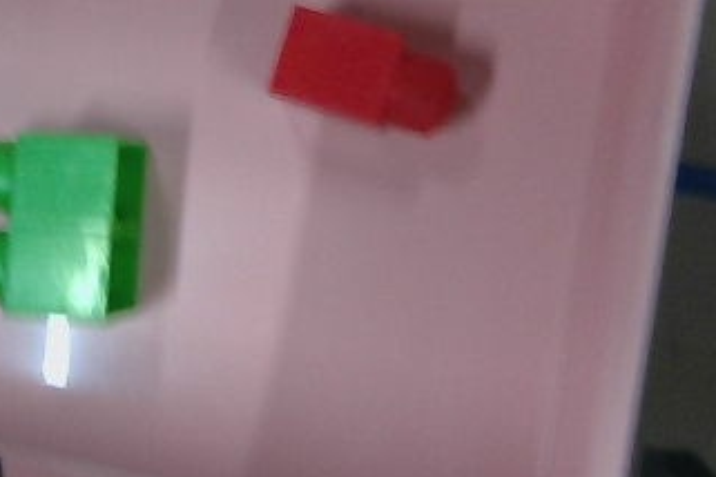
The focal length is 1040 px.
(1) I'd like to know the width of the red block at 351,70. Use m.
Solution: 0.030
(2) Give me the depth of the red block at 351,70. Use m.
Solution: 0.330
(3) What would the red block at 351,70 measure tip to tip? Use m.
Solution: 0.063
